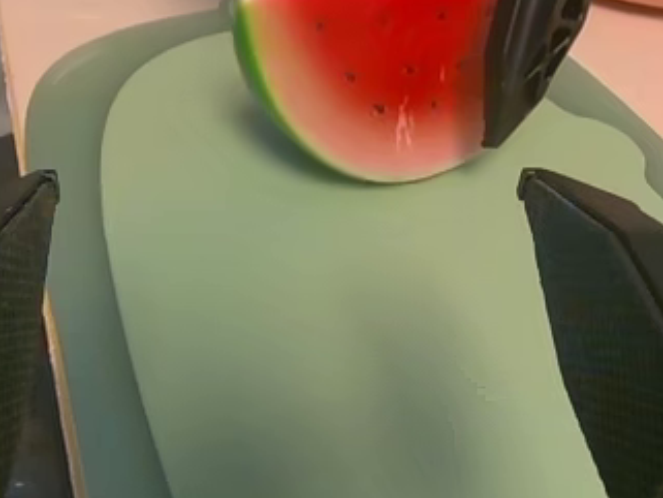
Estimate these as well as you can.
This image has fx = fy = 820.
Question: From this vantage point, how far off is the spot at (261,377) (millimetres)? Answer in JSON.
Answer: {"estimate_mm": 218}

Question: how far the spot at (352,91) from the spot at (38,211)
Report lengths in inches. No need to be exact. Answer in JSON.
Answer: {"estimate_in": 6}

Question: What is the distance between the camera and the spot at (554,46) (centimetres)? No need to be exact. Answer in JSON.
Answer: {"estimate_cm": 24}

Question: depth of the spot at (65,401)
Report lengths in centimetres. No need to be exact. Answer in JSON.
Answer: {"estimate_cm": 21}

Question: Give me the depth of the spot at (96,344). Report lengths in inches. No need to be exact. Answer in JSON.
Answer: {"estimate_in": 9}

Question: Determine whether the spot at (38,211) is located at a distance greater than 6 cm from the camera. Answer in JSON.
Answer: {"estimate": true}

